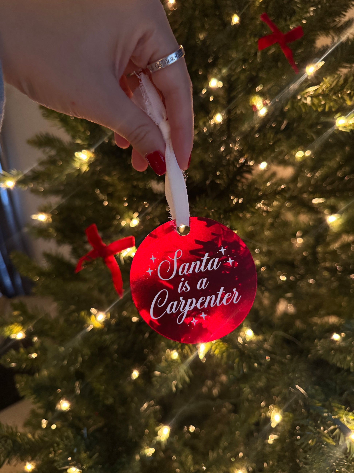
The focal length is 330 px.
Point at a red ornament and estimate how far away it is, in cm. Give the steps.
Position in the image: (193, 281)
Opposite edges: (130, 282), (256, 280)
Apparent span = sqrt((256 - 130)^2 + (282 - 280)^2) = 126 px
Actual span ≈ 6.9 cm
Distance = focal length * actual span / apparent span = 330 * 6.9 / 126 = 18.1 cm
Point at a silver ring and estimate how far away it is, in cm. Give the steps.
Position in the image: (167, 60)
Opposite edges: (149, 70), (184, 50)
Apparent span = sqrt((184 - 149)^2 + (70 - 50)^2) = 40 px
Actual span ≈ 2.1 cm
Distance = focal length * actual span / apparent span = 330 * 2.1 / 40 = 17.3 cm
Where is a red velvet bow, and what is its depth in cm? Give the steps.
Position in the image: (106, 254)
Opposite edges: (89, 226), (122, 295)
Apparent span = sqrt((122 - 89)^2 + (295 - 226)^2) = 76 px
Actual span ≈ 5.7 cm
Distance = focal length * actual span / apparent span = 330 * 5.7 / 76 = 24.8 cm
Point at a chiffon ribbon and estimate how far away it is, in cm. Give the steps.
Position in the image: (172, 167)
Opposite edges: (143, 73), (185, 225)
Apparent span = sqrt((185 - 143)^2 + (225 - 73)^2) = 158 px
Actual span ≈ 7.9 cm
Distance = focal length * actual span / apparent span = 330 * 7.9 / 158 = 16.5 cm
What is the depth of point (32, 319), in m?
0.28
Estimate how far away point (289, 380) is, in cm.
24.7
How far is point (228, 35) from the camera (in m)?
0.24
